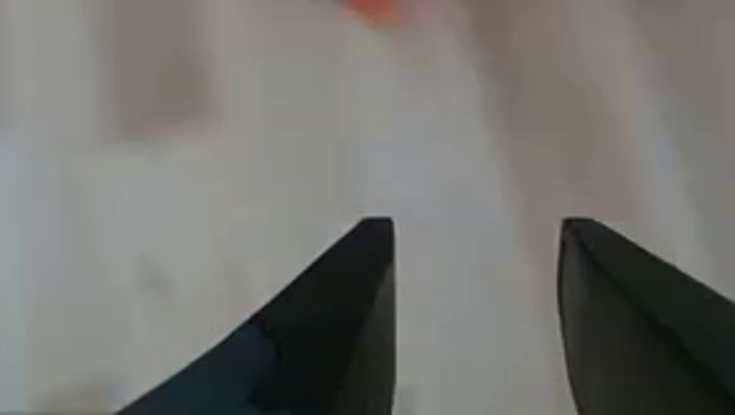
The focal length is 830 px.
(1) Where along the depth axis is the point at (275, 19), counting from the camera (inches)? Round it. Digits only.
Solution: 11
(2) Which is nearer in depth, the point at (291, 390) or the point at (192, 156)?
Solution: point at (291, 390)
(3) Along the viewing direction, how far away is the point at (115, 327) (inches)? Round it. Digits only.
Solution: 11
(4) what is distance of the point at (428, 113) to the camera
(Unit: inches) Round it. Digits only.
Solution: 10
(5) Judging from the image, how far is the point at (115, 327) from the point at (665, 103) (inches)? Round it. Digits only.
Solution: 7
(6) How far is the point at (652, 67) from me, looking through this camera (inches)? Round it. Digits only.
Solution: 9
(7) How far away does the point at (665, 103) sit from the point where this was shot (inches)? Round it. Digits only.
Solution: 9
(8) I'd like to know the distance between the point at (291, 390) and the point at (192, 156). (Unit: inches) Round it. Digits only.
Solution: 9
